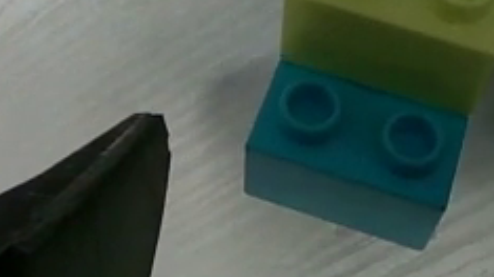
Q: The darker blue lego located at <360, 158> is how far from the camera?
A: About 123 millimeters.
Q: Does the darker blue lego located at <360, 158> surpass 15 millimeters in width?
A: Yes.
